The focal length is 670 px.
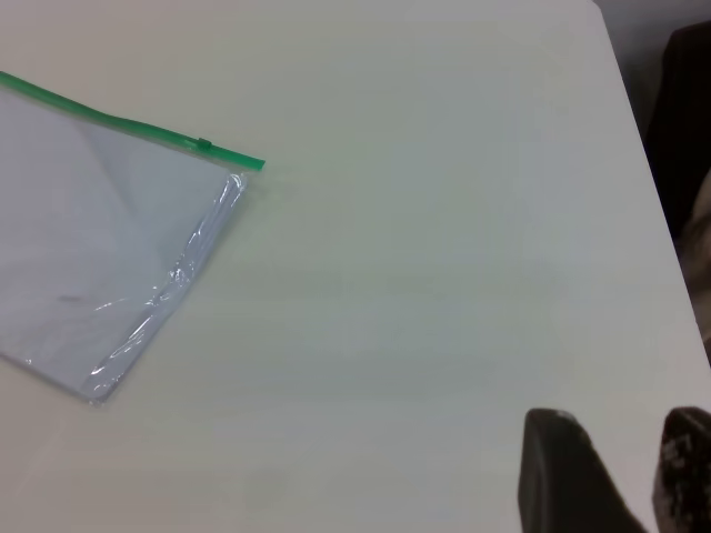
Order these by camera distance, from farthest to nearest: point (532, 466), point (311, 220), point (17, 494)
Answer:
1. point (311, 220)
2. point (17, 494)
3. point (532, 466)

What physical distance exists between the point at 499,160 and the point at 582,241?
107 millimetres

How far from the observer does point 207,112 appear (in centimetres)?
64.1

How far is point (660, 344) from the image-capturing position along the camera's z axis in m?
0.519

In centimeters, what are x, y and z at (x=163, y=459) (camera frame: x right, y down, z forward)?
(-12.8, 12.9, 47.0)

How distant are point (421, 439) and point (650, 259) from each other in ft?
0.815

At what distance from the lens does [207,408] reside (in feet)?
1.604

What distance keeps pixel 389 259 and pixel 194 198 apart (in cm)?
17.8

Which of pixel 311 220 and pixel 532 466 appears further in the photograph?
pixel 311 220

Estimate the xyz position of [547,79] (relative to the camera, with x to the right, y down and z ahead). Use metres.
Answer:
(0.195, -0.190, 0.671)

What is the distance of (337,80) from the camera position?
2.188ft

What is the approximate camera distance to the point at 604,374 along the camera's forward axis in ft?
1.661

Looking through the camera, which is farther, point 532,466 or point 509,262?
point 509,262

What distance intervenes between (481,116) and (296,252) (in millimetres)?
231

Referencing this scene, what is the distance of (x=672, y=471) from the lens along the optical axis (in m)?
0.124

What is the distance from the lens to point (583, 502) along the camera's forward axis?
0.300 feet

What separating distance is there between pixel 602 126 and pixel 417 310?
0.887 feet

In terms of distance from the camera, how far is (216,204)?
0.585 meters

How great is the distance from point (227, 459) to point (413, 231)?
0.239 metres

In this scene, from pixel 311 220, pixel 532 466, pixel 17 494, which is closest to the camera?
pixel 532 466

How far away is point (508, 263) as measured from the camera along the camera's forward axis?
1.825ft

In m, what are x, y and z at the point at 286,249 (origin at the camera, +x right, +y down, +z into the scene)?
(-0.053, -0.019, 0.562)
